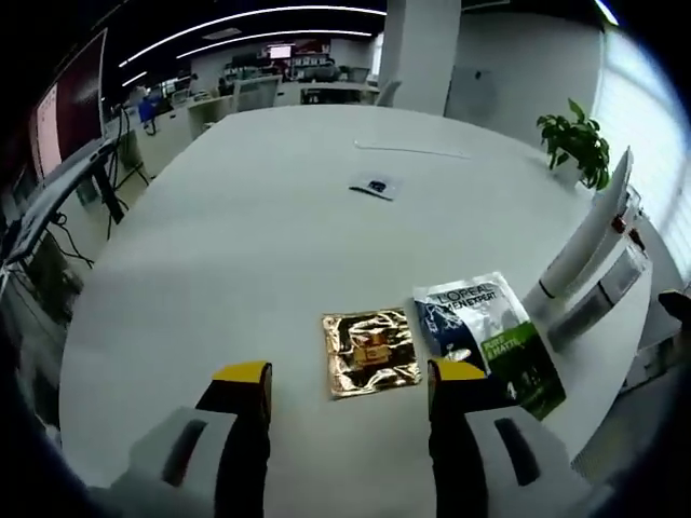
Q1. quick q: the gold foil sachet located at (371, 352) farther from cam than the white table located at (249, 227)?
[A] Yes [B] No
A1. B

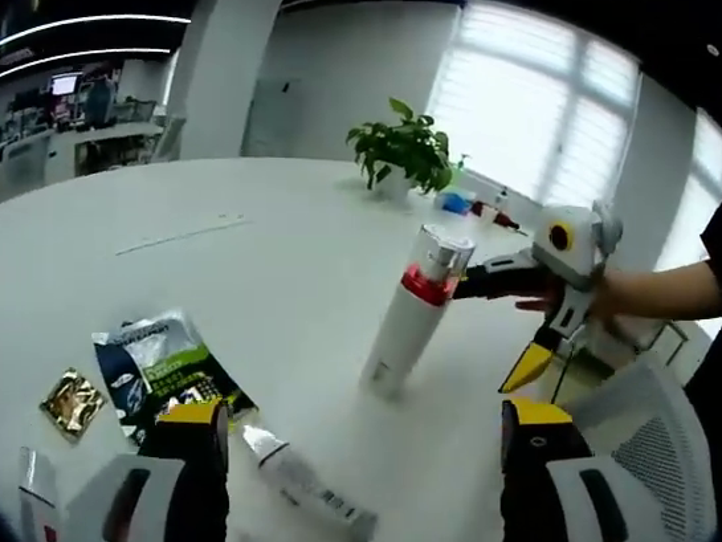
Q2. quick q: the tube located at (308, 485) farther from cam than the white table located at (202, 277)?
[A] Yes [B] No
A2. B

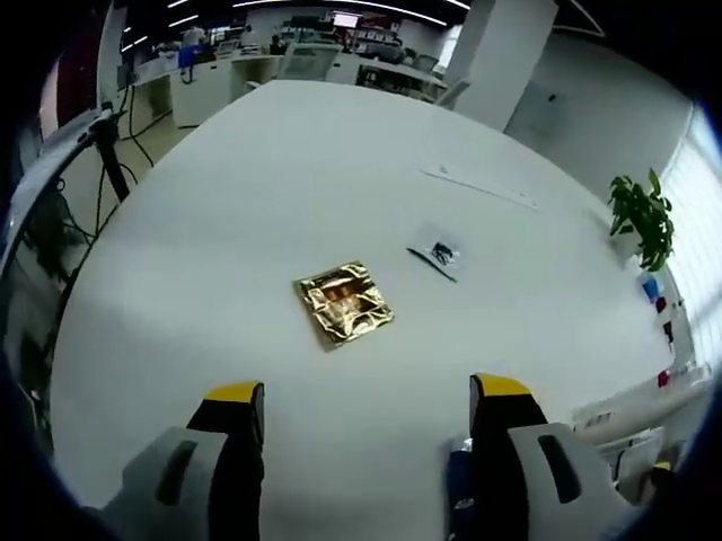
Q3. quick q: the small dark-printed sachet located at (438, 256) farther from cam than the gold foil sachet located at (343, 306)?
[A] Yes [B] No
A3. A

